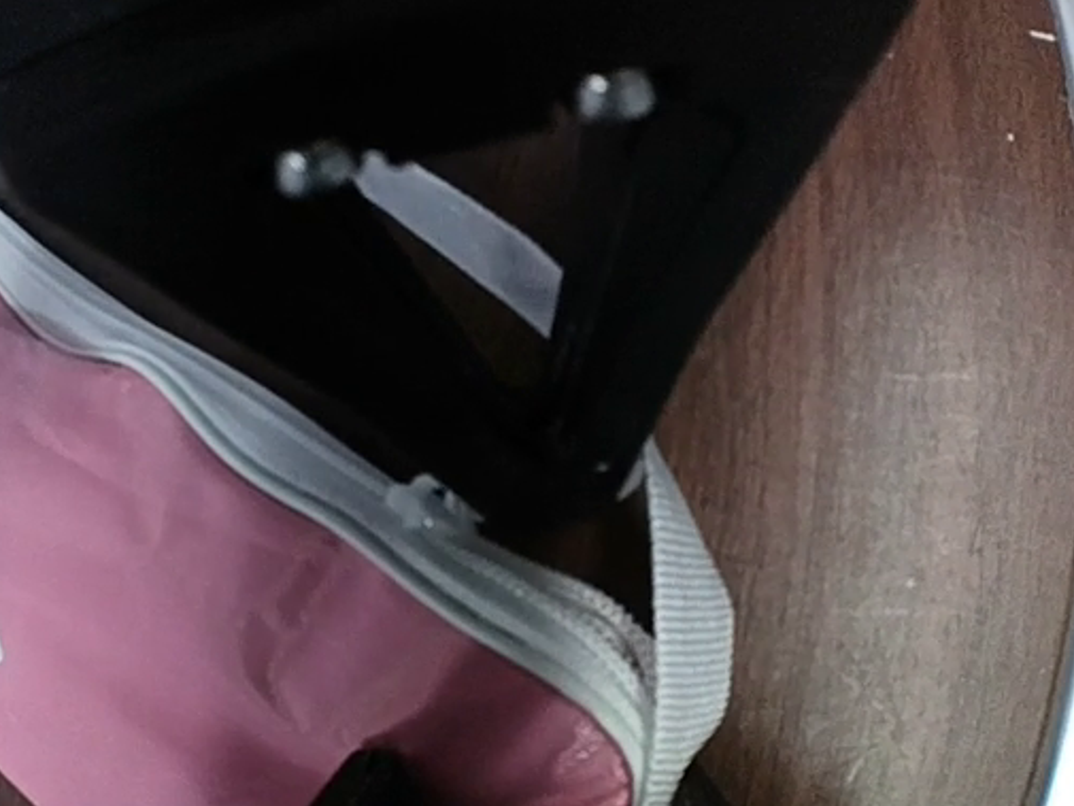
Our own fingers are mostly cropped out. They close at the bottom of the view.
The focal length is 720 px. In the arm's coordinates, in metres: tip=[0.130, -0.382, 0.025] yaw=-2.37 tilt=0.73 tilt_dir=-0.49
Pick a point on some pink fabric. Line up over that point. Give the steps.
Pink fabric: at (166, 653)
Where the gripper would land: (520, 786)
Offset right in the picture ≈ -0.063 m
Offset up in the picture ≈ 0.015 m
Picture right, in the arm's axes = (cos(yaw), sin(yaw)) = (cos(-2.37), sin(-2.37)) = (-0.717, -0.697)
Picture up, in the arm's axes = (-sin(yaw), cos(yaw)) = (0.697, -0.717)
Move = offset right * picture right + offset up * picture up = -0.063 * (-0.717, -0.697) + 0.015 * (0.697, -0.717) = (0.056, 0.033) m
Goal = tip + move = (0.130, -0.382) + (0.056, 0.033) = (0.186, -0.349) m
Length of the move = sqrt(0.056^2 + 0.033^2) = 0.065 m
Lined up before the move (within 0.02 m)? 0.065 >= 0.02, so no
